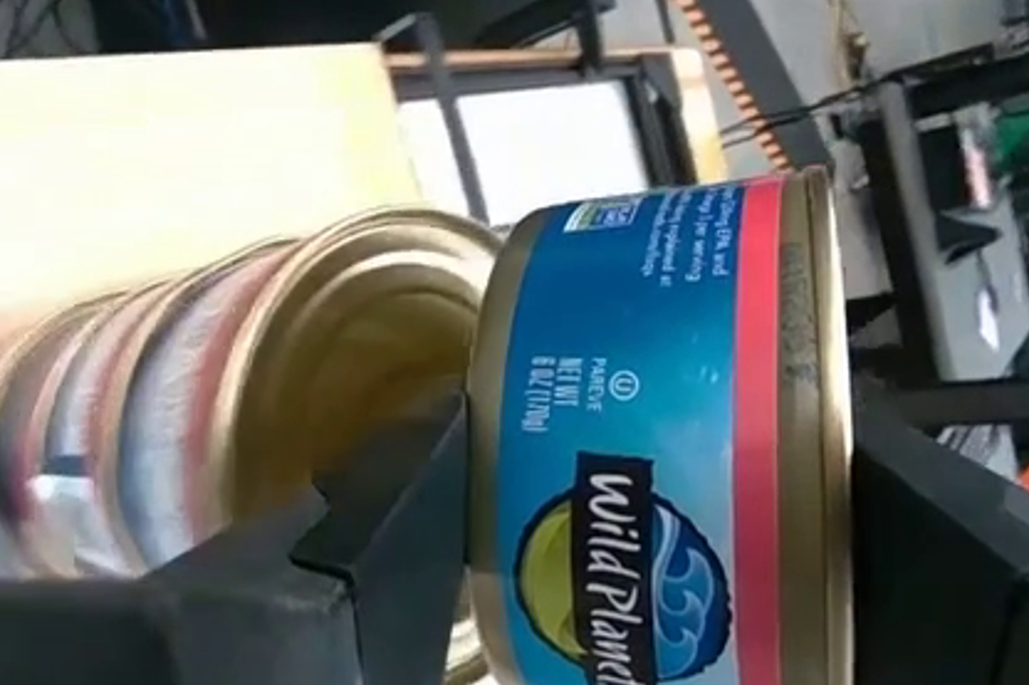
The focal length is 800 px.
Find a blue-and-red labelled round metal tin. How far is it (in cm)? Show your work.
Position in the image: (656, 379)
Edge pixels: (474, 452), (849, 445)
Size in the image = sqrt((849 - 474)**2 + (452 - 445)**2) = 375 px
Actual size ~ 4.1 cm
Depth = focal length * actual size / size in the image = 800 * 4.1 / 375 = 8.7 cm
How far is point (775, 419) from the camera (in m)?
0.082
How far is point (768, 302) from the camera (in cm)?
8.6
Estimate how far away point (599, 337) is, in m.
0.091
